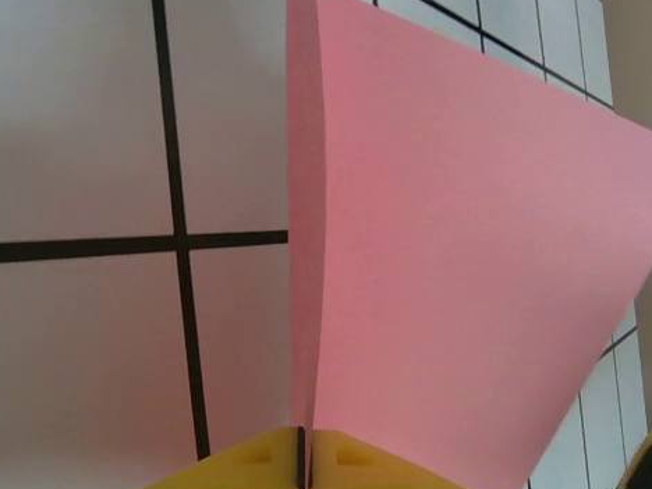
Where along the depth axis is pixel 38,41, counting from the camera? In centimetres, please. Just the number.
10.9
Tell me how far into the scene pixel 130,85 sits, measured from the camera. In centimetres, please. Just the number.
12.5
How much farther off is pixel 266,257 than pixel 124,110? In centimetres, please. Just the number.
3.1
